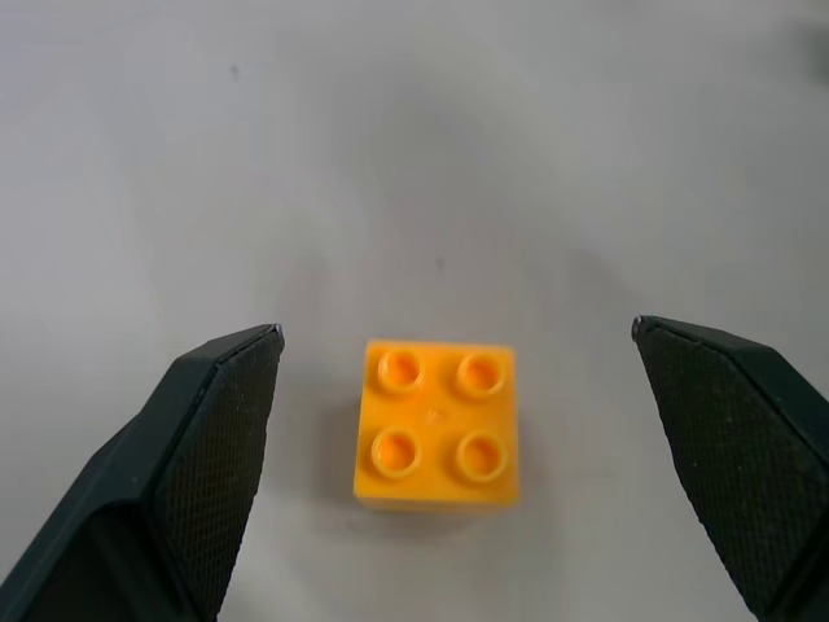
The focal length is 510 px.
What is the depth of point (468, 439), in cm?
10.3
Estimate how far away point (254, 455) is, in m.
0.085
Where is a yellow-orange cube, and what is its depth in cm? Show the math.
Pixel: (439, 423)
Opposite edges: (359, 424), (517, 424)
Size in the image = 517 - 359 = 158 px
Real size: about 3.3 cm
Distance from the camera = focal length * real size / size in the image = 510 * 3.3 / 158 = 10.7 cm
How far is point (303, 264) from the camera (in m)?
0.156
